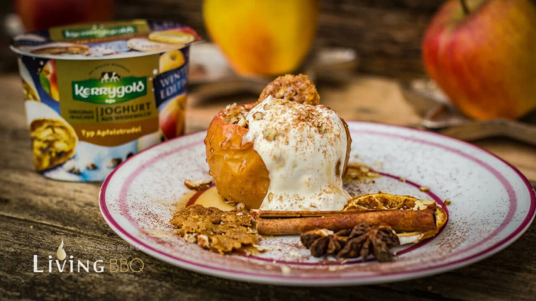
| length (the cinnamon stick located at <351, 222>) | 3.0 in |
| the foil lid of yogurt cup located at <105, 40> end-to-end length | 3.9 in |
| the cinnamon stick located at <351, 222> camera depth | 13.5 in |
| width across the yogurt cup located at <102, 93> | 3.9 in |
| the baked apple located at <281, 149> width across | 2.6 in |
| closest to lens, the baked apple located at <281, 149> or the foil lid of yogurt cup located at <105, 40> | the baked apple |
